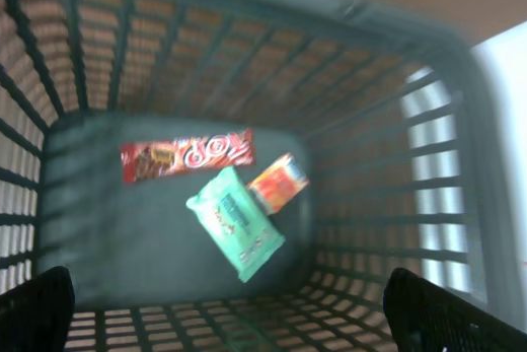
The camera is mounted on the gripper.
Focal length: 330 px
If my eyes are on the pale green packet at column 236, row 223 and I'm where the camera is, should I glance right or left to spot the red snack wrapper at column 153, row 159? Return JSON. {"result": "left"}
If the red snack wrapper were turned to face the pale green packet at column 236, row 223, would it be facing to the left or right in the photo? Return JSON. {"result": "right"}
